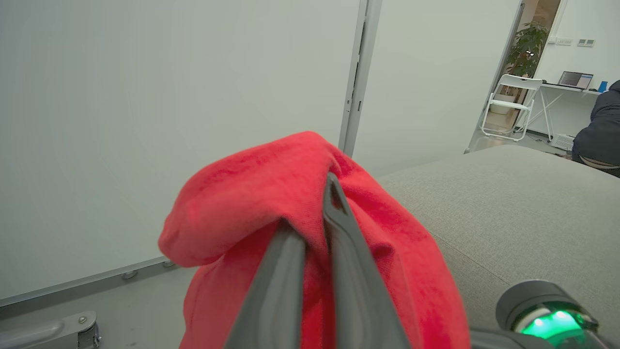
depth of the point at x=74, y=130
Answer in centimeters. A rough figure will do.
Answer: It's roughly 43 cm from the lens.
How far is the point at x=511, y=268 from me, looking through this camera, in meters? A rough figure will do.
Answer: The camera is 0.37 m from the point at x=511, y=268.
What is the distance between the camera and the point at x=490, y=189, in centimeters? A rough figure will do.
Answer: Roughly 57 cm.
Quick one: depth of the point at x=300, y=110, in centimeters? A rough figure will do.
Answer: It's roughly 70 cm from the lens.
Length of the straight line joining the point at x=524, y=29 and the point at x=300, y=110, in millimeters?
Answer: About 4427 mm, straight-line.
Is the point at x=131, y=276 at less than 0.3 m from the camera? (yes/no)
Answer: No
